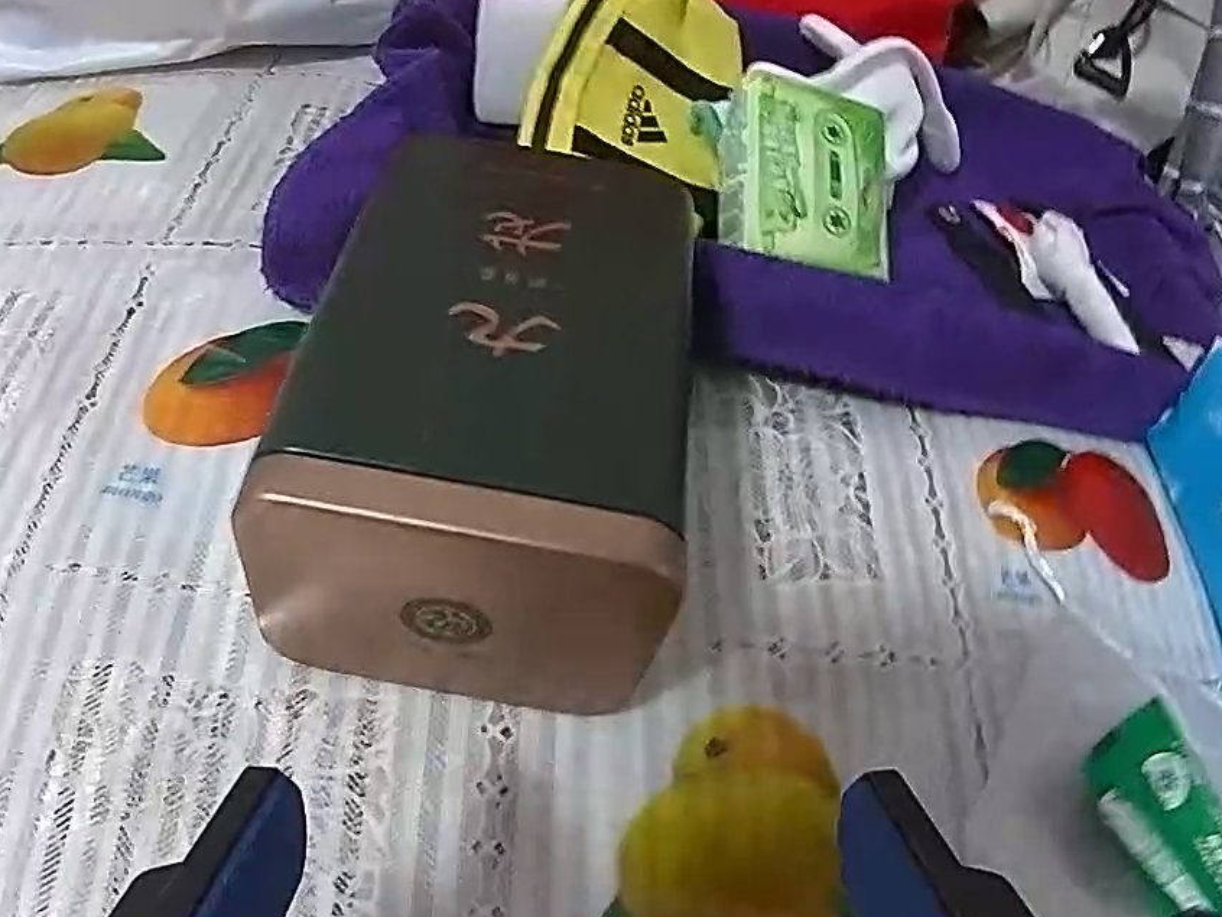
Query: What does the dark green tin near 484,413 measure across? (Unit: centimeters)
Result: Around 7.5 cm.
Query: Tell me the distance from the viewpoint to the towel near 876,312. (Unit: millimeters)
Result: Around 243 mm.
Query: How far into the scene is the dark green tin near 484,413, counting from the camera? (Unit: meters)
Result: Around 0.157 m.
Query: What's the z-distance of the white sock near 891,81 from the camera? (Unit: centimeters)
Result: Around 29.3 cm.
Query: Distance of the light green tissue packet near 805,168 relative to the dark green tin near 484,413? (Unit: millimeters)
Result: Around 160 mm.
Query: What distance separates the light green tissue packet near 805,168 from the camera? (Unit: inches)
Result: Around 9.9 in.
